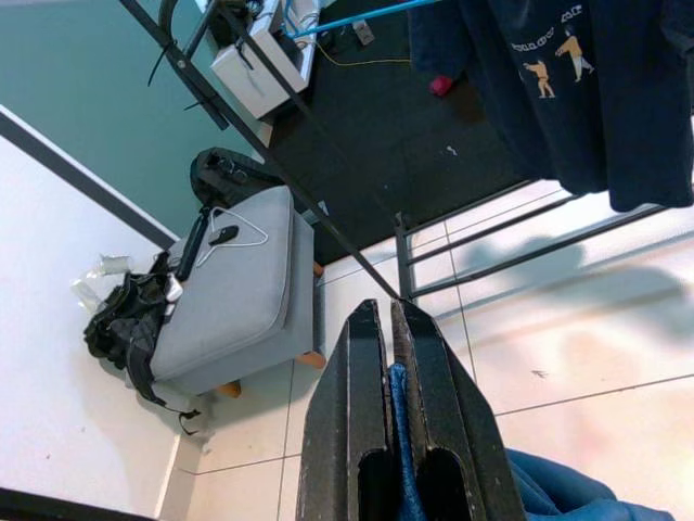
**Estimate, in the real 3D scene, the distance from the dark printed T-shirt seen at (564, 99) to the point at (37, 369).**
It's about 47.8 inches.

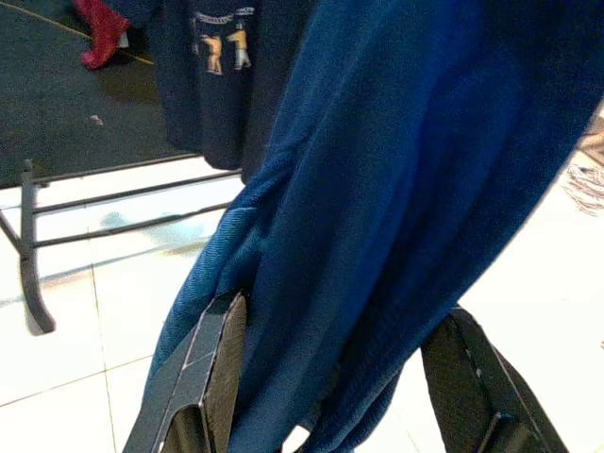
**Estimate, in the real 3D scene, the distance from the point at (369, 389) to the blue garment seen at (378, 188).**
It's about 2.1 inches.

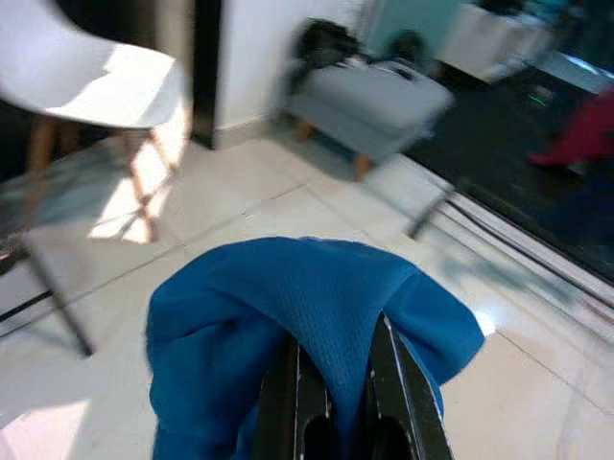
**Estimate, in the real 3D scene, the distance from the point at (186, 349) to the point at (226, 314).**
It's about 0.7 inches.

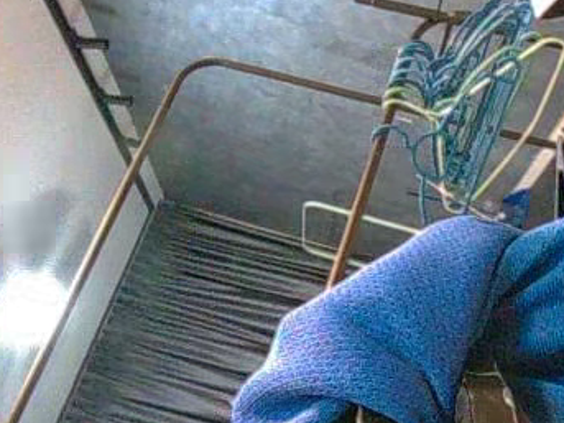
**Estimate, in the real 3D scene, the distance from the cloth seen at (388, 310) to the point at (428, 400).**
It's about 0.5 inches.

